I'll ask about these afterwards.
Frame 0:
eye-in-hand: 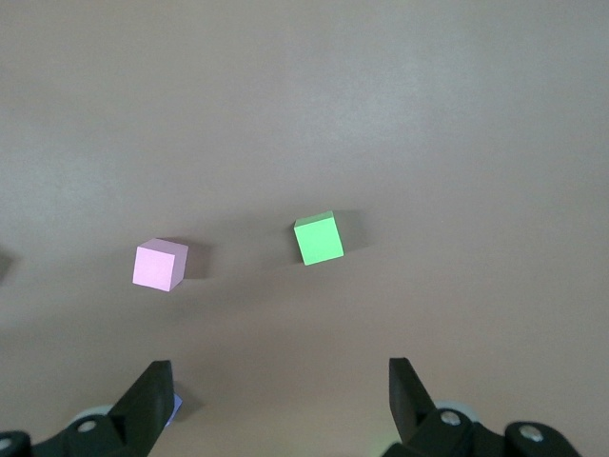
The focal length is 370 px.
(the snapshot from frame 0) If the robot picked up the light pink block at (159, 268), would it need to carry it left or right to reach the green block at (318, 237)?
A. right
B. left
A.

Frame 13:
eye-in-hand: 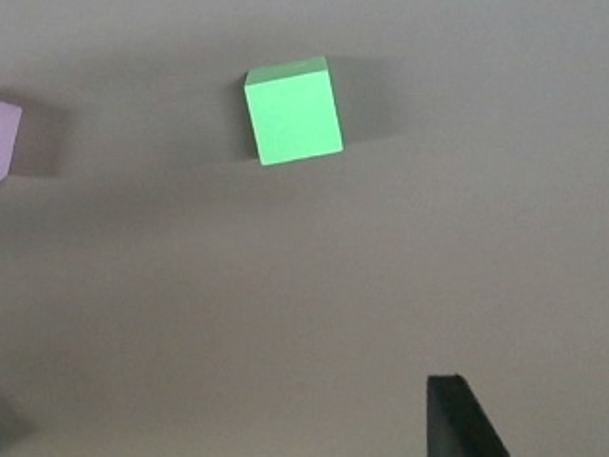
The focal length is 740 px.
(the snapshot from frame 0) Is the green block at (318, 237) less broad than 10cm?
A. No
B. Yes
B.

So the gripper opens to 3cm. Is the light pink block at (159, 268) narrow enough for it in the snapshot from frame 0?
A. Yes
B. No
B.

